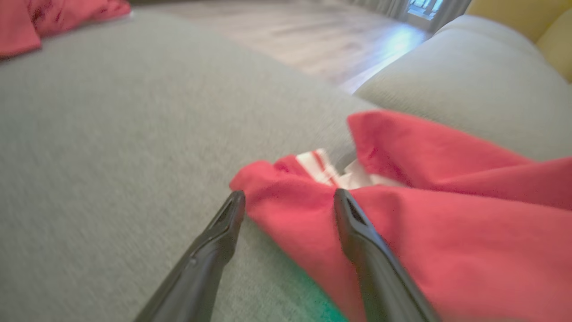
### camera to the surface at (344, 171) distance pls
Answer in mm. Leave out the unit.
149

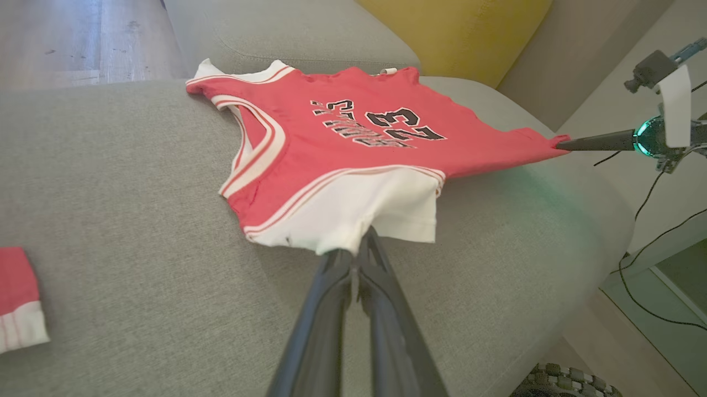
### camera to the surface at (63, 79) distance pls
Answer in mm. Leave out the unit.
791

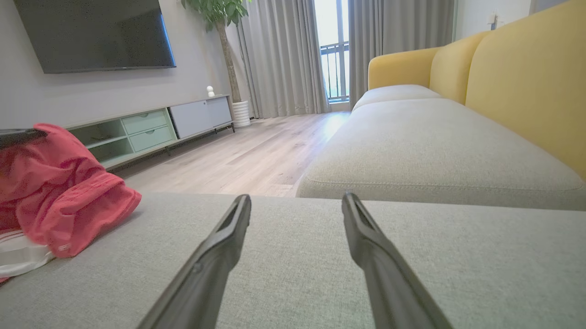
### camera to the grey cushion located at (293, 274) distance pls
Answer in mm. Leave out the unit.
203

